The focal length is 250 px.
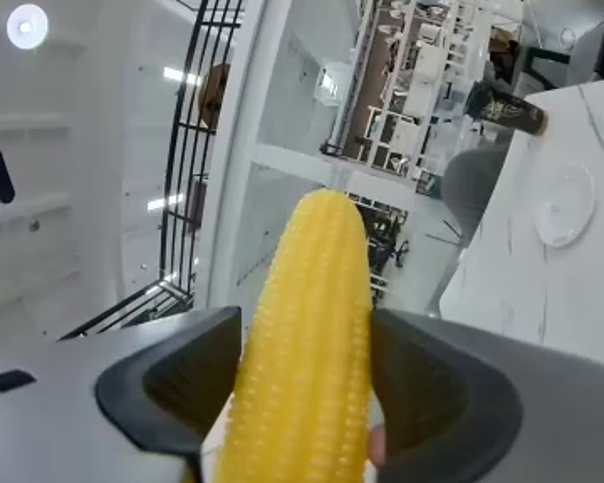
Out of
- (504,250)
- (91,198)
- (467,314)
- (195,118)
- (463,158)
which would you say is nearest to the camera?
(504,250)

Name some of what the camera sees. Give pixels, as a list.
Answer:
- yellow corn cob (296, 379)
- small white plate (564, 203)

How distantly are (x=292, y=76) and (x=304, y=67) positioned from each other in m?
0.39

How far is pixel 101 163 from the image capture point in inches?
142.39

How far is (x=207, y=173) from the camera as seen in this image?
10.452 ft

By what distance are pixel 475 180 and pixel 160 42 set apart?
539.7cm

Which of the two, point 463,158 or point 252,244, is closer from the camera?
point 463,158

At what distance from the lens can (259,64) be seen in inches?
86.28

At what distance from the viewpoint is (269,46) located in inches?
82.22

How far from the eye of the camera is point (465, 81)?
74.80 inches

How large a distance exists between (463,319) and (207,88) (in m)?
3.42

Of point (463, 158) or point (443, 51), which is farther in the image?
point (443, 51)

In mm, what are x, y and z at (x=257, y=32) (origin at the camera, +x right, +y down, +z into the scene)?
(-472, -2133, 2042)

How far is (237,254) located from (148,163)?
124.92 inches

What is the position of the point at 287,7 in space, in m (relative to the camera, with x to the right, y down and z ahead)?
(-0.148, -2.327, 1.876)

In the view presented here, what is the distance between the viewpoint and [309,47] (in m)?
3.03

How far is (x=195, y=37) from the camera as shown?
2.40 meters

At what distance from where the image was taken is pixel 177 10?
125.93 inches
